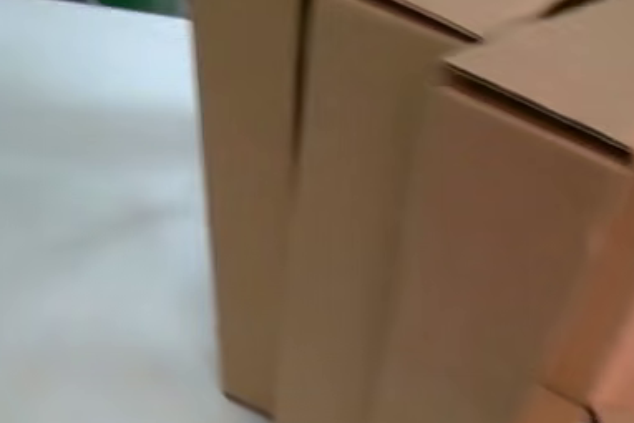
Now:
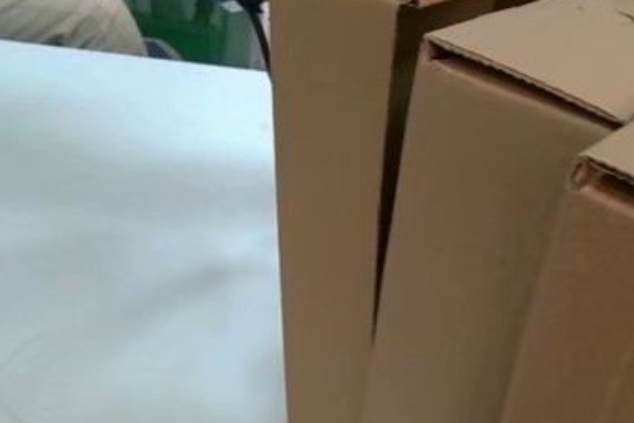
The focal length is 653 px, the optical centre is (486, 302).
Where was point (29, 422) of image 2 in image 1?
out of view
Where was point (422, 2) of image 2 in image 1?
out of view
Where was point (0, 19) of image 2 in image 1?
out of view
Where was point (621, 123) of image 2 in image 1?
[479, 39]
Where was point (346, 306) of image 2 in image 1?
[265, 224]
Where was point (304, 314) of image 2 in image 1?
[228, 234]
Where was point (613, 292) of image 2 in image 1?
[466, 173]
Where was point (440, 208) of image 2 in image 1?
[339, 121]
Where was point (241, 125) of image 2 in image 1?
[168, 73]
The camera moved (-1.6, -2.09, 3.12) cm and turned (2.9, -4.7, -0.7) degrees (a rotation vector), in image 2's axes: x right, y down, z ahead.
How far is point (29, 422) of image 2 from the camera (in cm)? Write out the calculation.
In image 1: out of view, so can't triangulate
Depth by eye ≈ 31.7 cm
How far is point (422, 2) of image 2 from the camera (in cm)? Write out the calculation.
In image 1: out of view, so can't triangulate
Depth by eye ≈ 18.0 cm
